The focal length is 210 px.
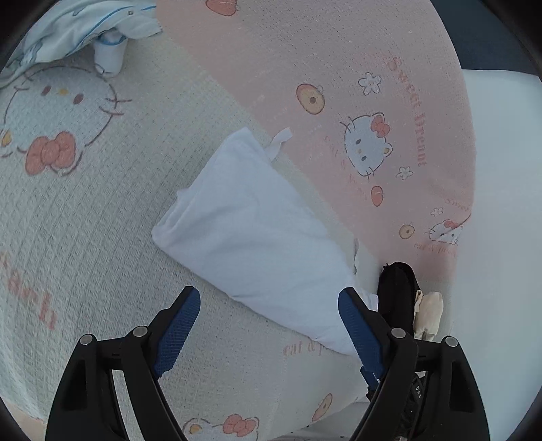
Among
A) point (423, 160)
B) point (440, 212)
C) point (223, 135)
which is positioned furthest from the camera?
point (440, 212)

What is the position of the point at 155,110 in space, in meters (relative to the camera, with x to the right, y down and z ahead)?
(-0.104, -0.110, 0.150)

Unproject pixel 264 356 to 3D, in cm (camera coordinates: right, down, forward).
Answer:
(-0.3, 14.3, 20.1)

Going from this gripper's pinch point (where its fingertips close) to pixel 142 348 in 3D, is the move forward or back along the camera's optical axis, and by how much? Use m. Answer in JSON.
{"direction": "back", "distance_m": 0.070}

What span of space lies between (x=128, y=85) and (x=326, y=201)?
0.330m

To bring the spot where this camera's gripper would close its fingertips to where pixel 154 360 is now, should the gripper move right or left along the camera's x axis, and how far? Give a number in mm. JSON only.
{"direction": "left", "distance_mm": 43}

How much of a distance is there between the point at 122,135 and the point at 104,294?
125mm

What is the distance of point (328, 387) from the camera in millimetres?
290

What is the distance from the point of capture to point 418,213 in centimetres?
61.3

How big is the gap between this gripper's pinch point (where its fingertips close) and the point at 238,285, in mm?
52

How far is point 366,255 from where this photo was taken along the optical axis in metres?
0.460

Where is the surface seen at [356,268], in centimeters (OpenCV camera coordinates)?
(18.7, 8.4, 40.5)

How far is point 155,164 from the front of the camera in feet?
0.492

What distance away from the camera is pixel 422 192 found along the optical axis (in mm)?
558

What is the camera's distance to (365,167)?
500 millimetres

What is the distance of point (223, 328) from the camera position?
17.4cm

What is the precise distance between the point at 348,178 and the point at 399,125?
0.683 ft

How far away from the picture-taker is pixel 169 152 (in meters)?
0.160

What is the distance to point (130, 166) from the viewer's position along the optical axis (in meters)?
0.133

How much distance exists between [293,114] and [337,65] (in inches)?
6.39

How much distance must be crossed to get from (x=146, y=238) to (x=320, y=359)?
0.988ft

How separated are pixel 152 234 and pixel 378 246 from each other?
1.879 ft

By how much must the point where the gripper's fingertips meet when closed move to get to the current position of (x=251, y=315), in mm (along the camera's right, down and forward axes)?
(-16, 54, 69)

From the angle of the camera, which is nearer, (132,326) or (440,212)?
(132,326)

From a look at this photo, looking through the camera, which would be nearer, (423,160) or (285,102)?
(285,102)

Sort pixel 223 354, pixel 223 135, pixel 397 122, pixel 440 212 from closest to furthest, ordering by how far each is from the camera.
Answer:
pixel 223 354, pixel 223 135, pixel 397 122, pixel 440 212

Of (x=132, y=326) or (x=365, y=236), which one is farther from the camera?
(x=365, y=236)
